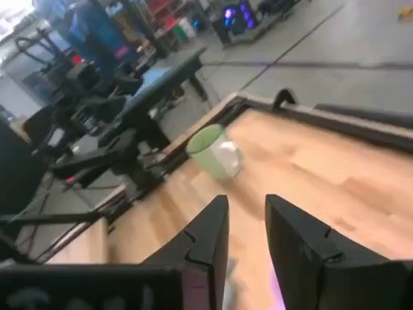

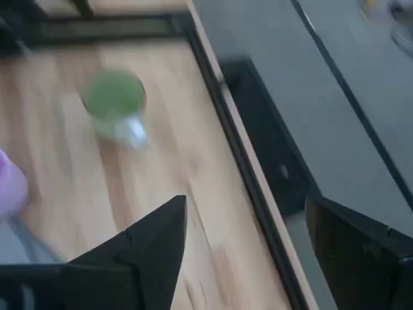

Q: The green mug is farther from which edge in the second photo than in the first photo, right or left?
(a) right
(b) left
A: a
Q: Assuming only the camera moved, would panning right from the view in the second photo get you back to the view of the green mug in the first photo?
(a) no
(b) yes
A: a
